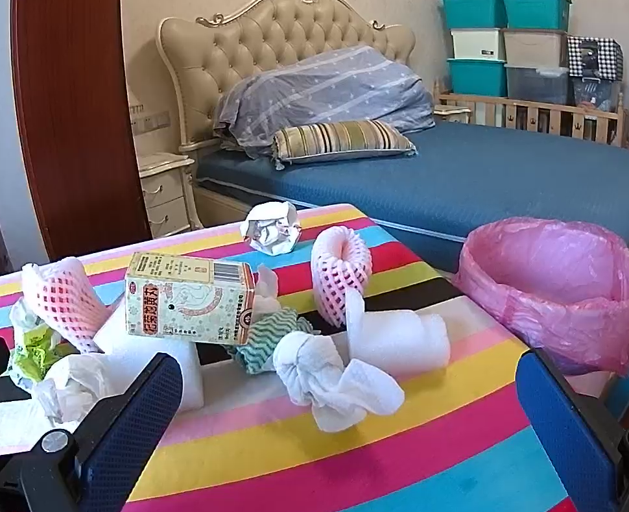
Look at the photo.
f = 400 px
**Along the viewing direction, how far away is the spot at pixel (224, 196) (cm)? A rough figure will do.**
about 191 centimeters

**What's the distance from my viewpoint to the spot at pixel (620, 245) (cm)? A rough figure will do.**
about 40 centimeters

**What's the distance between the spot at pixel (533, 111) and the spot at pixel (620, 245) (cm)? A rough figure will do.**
about 303 centimeters

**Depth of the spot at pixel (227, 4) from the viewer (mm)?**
about 1993 millimeters

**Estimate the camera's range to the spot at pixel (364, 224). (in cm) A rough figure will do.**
about 60 centimeters

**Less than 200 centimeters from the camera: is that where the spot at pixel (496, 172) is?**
yes

